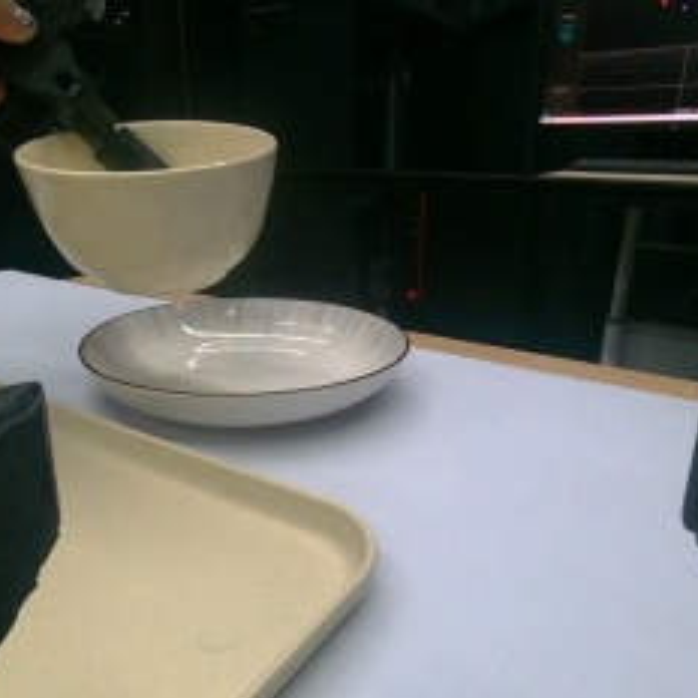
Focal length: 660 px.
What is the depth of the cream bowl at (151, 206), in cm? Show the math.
Real span ~ 10.5 cm
Opposite edges: (34, 209), (266, 209)
Span in pixels = 266 - 34 = 232 px
Distance = focal length * real span / span in pixels = 660 * 10.5 / 232 = 29.9 cm
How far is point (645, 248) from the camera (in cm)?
166.7
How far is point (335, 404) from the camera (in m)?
0.30
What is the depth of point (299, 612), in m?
0.19
